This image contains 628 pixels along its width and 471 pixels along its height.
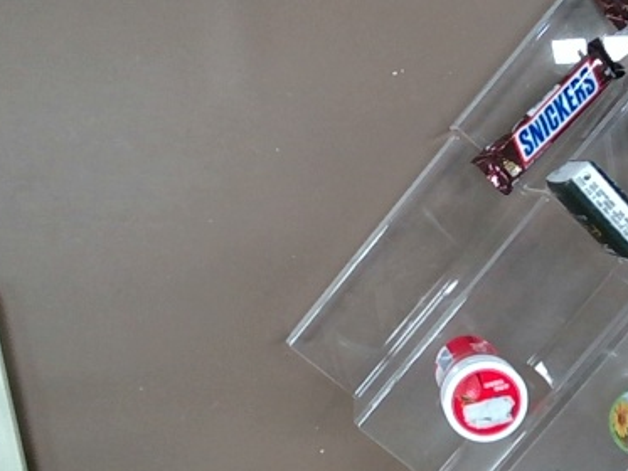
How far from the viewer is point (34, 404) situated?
2.019 ft

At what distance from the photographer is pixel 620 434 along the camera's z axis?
1.394 feet

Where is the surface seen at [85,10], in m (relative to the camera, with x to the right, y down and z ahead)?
(-0.188, -0.187, 0.588)

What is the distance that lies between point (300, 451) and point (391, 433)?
8.9cm

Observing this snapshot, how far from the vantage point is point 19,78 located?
596 mm

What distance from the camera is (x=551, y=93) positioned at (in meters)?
0.483

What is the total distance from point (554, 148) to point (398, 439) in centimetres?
27.8

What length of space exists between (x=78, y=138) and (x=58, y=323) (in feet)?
0.528

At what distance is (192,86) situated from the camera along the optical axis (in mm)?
586

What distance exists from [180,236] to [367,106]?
197mm

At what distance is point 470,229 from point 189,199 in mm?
245

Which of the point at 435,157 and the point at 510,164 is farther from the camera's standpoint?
the point at 435,157

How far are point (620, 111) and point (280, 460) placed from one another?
1.384 ft

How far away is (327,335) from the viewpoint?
591 millimetres

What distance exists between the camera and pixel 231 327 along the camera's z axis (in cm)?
59.8

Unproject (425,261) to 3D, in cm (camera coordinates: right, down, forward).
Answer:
(9.7, 2.3, 57.8)

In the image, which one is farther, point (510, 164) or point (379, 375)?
point (379, 375)

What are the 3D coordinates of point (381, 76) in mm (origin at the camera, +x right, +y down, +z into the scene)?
(58, -137, 574)

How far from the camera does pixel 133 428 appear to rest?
61.1 centimetres

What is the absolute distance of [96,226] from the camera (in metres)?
0.600
